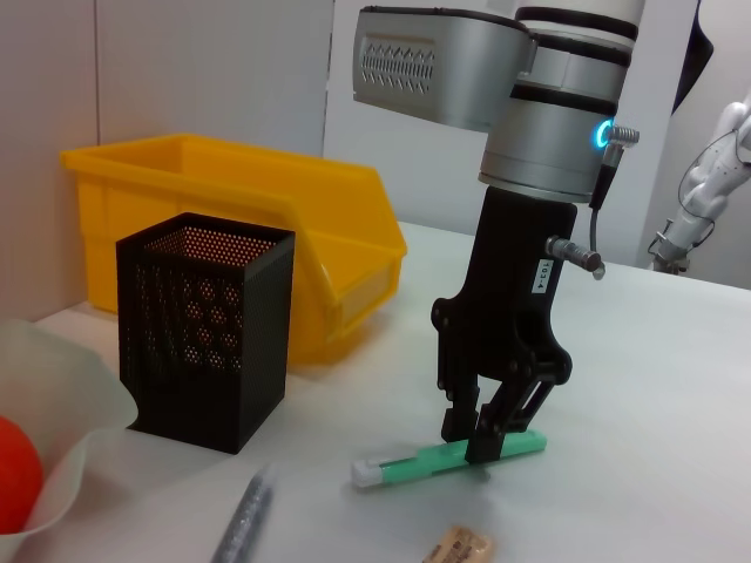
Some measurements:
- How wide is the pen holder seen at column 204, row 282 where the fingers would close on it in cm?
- 9.7 cm
